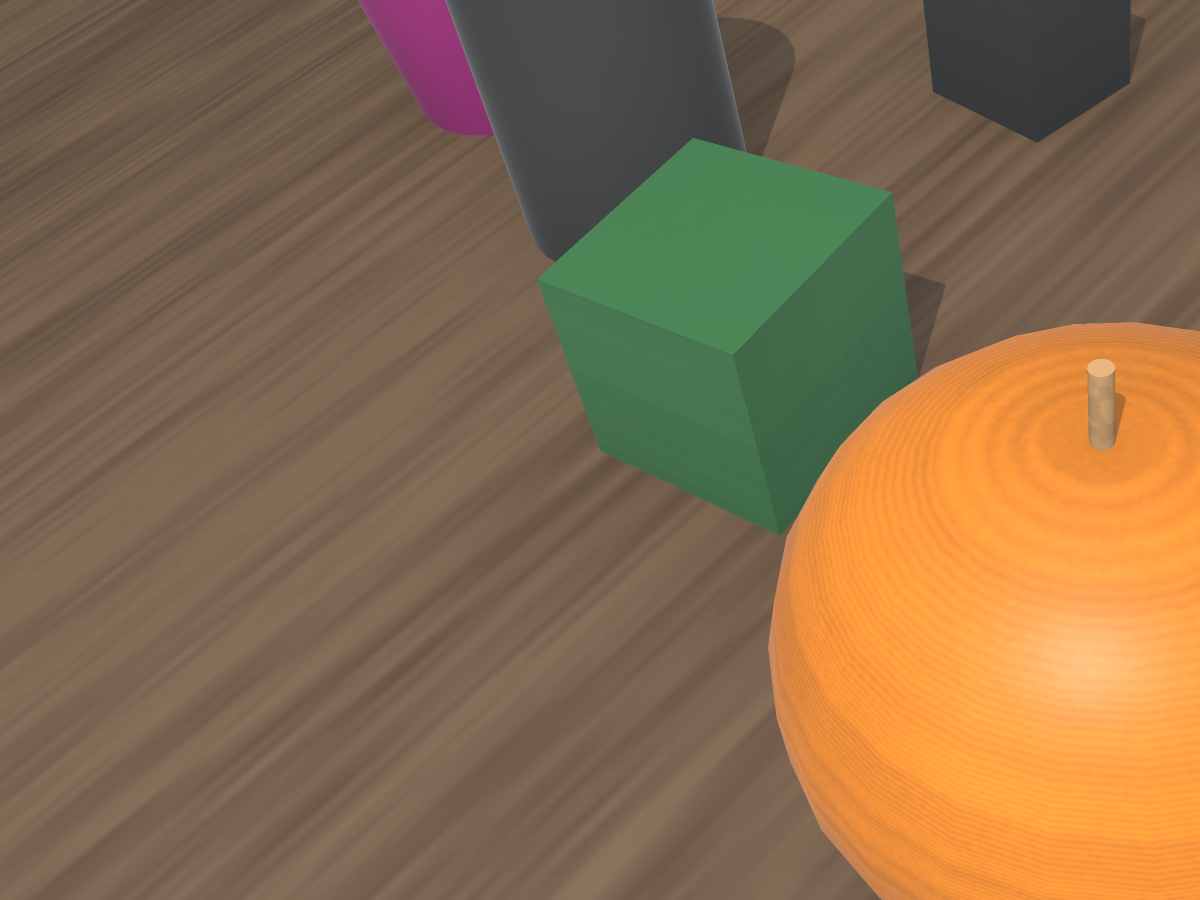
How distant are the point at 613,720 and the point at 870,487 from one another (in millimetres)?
83

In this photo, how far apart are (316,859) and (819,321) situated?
11.5 cm

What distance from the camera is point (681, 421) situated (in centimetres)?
23.4

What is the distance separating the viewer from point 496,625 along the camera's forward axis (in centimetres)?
24.1

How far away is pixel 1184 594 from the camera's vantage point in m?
0.130

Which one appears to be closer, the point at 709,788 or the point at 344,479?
the point at 709,788

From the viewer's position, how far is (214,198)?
0.365 m

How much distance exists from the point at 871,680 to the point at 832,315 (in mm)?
94

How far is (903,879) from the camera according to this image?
0.148m

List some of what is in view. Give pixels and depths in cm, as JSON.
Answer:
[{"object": "block", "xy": [735, 325], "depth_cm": 21.4}]

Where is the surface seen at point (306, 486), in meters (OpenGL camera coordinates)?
(-0.058, -0.007, -0.278)

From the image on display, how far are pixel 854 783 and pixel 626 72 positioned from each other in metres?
0.161

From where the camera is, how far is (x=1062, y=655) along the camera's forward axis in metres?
0.132

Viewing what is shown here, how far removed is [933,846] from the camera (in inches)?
5.58

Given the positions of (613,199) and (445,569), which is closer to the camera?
(445,569)

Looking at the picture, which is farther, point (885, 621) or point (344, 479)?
point (344, 479)

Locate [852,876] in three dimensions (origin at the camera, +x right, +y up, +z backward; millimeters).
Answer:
(35, -58, -193)

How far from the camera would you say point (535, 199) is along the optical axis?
29.6cm
